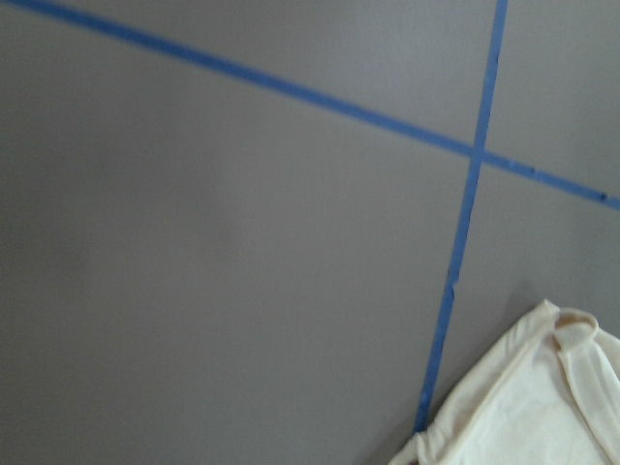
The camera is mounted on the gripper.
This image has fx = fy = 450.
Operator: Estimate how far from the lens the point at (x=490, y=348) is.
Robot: 0.331 meters
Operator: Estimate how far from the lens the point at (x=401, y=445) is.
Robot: 0.307 meters
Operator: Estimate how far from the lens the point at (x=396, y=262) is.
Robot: 0.310 meters
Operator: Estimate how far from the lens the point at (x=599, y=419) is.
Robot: 0.353 meters
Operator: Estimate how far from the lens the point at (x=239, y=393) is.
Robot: 0.275 meters
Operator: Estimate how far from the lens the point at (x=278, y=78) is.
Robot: 0.289 meters
